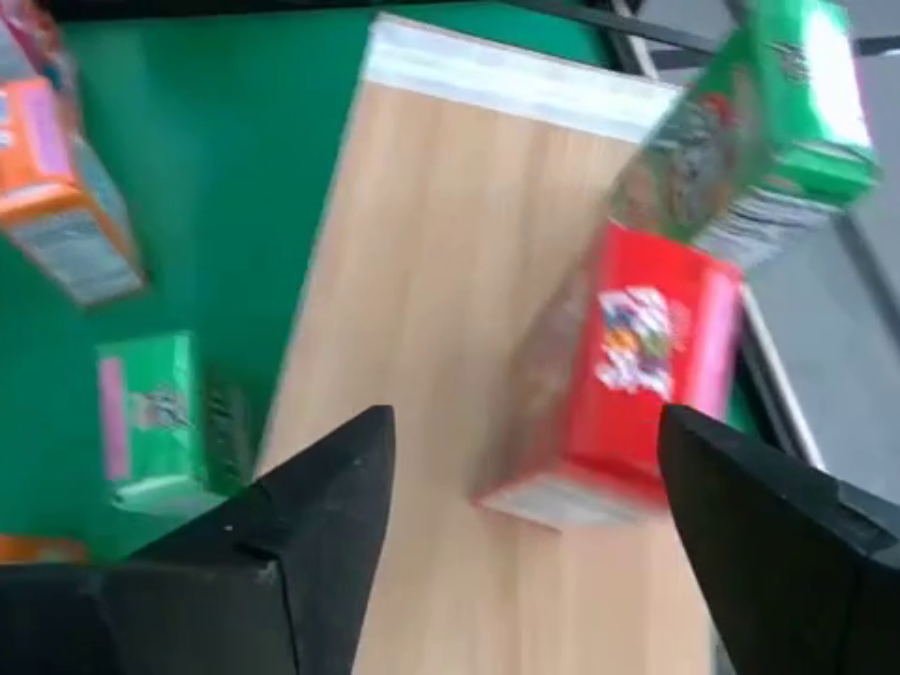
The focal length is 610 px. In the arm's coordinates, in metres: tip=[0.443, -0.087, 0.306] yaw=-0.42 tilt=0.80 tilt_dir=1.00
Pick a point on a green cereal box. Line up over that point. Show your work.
Green cereal box: pixel (752, 165)
Spot straight below the gripper: (450, 536)
Error right in the picture: about 0.086 m
Error up in the picture: about 0.106 m
Picture right, in the arm's axes = (cos(yaw), sin(yaw)) = (cos(-0.42), sin(-0.42)) = (0.913, -0.408)
Picture up, in the arm's axes = (-sin(yaw), cos(yaw)) = (0.408, 0.913)
Move = error right * picture right + error up * picture up = 0.086 * (0.913, -0.408) + 0.106 * (0.408, 0.913) = (0.122, 0.062) m
Target = tip + move = (0.443, -0.087) + (0.122, 0.062) = (0.565, -0.025) m
Distance to move = sqrt(0.122^2 + 0.062^2) = 0.137 m
Lined up before moving (within 0.02 m)? 0.137 >= 0.02, so no
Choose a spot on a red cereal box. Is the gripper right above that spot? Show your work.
Red cereal box: pixel (627, 347)
Spot straight below the gripper: (450, 536)
Error right in the picture: about 0.031 m
Error up in the picture: about 0.032 m
Picture right, in the arm's axes = (cos(yaw), sin(yaw)) = (cos(-0.42), sin(-0.42)) = (0.913, -0.408)
Picture up, in the arm's axes = (-sin(yaw), cos(yaw)) = (0.408, 0.913)
Move = error right * picture right + error up * picture up = 0.031 * (0.913, -0.408) + 0.032 * (0.408, 0.913) = (0.041, 0.017) m
Target = tip + move = (0.443, -0.087) + (0.041, 0.017) = (0.484, -0.070) m
Distance to move = sqrt(0.041^2 + 0.017^2) = 0.044 m
Lined up (within 0.02 m)? 0.044 >= 0.02, so no
